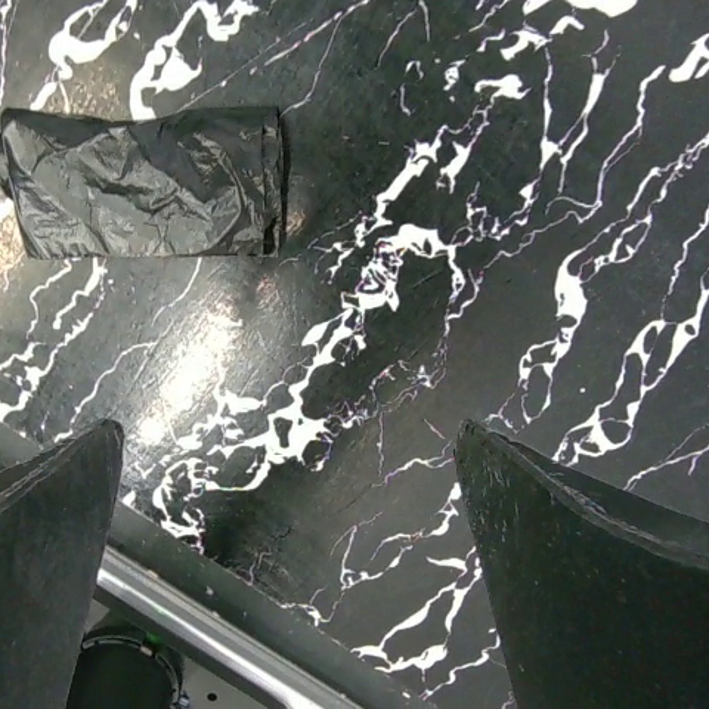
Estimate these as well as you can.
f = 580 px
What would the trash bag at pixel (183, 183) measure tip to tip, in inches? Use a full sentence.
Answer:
The maximum extent of the trash bag at pixel (183, 183) is roughly 4.9 in.
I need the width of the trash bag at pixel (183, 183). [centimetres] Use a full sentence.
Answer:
A gripper closing on the trash bag at pixel (183, 183) needs an opening of about 5.5 cm.
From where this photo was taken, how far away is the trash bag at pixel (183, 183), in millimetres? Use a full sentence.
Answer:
The camera is separated from the trash bag at pixel (183, 183) by 242 mm.
